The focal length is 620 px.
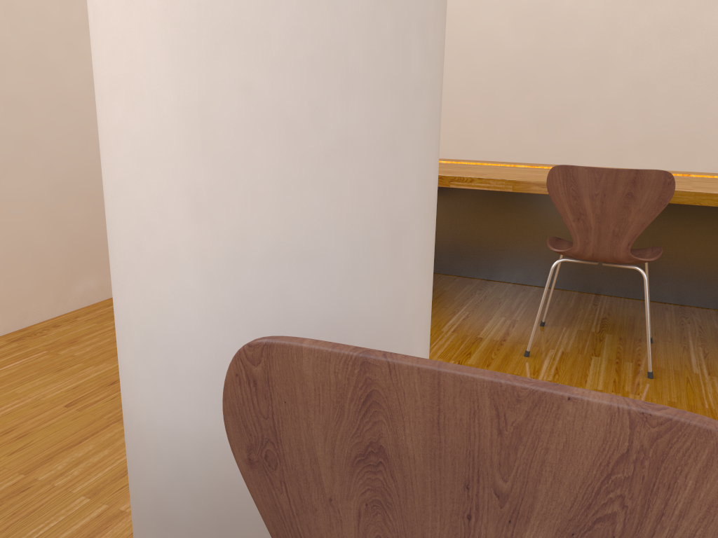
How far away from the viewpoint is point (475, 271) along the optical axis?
3.25m

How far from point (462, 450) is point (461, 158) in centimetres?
470

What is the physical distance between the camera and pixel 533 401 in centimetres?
42

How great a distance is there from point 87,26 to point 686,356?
2.66 m

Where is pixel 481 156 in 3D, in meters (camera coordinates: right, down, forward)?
(0.96, -0.89, 4.90)

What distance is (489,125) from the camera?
482 centimetres

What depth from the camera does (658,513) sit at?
0.39 metres

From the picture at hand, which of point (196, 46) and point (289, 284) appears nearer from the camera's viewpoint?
point (196, 46)

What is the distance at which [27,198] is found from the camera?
2.38 m

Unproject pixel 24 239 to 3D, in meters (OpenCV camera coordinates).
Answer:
(-1.29, -0.11, 2.39)

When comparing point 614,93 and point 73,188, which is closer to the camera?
point 73,188

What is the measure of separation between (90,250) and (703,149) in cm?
393

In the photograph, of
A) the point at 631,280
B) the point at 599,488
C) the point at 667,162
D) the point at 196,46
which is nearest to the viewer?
the point at 599,488

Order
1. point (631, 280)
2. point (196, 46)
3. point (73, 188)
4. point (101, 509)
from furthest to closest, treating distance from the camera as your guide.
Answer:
point (631, 280) > point (73, 188) > point (101, 509) > point (196, 46)

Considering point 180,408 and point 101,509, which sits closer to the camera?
point 180,408

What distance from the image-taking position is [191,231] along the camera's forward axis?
2.09ft

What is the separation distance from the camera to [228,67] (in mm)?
589

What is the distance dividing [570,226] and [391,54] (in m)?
1.63

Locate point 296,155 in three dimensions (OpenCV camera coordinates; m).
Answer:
(-0.06, -0.11, 0.61)

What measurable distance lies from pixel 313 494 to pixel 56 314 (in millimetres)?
2406

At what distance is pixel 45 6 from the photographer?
7.71 feet

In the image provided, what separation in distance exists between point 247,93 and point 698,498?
0.49m

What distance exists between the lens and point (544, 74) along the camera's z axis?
457 cm
